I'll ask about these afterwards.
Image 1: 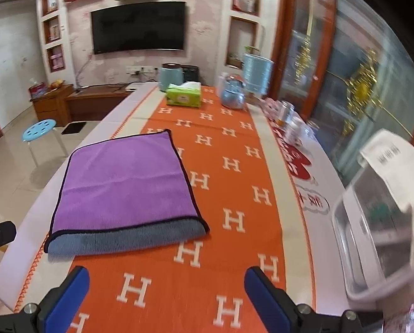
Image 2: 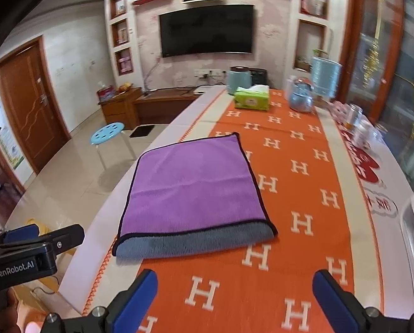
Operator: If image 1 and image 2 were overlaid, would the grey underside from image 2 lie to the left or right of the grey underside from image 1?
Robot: Right
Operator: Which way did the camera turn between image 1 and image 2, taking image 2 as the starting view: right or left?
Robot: Right
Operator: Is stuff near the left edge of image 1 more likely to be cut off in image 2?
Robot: No
